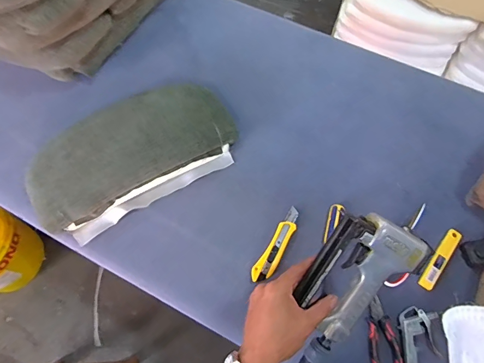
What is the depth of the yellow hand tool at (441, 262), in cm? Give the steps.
Edge pixels: (456, 230), (422, 288)
True size across the view ≈ 13.3 cm
Size in the image = √((456 − 422)² + (288 − 230)²) = 67 px
Focal length ≈ 370 px
Depth = focal length × true size / size in the image = 370 × 13.3 / 67 = 73.4 cm
